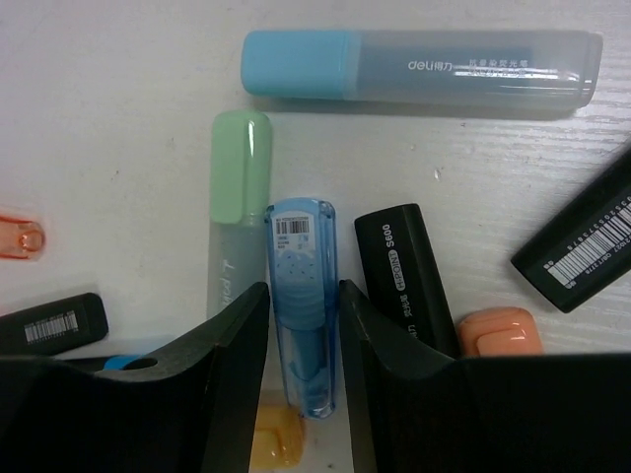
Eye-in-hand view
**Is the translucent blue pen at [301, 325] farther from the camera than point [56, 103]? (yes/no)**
no

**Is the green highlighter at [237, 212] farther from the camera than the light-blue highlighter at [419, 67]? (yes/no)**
yes

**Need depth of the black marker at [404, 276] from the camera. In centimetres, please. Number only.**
13.2

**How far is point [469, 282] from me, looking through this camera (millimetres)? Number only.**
138

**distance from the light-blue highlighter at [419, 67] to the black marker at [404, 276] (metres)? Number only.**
0.069

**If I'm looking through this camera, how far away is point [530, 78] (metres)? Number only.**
0.121

